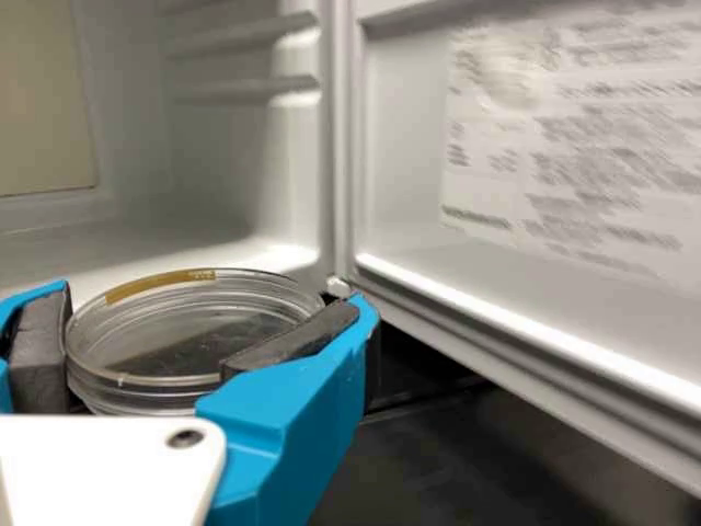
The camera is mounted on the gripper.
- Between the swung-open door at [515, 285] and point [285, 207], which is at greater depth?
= point [285, 207]
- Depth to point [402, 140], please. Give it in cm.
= 32.9
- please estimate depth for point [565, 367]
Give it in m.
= 0.245
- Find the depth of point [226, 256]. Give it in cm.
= 43.7
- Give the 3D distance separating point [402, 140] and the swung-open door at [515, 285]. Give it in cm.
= 12.4
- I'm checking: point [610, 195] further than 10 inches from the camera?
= no
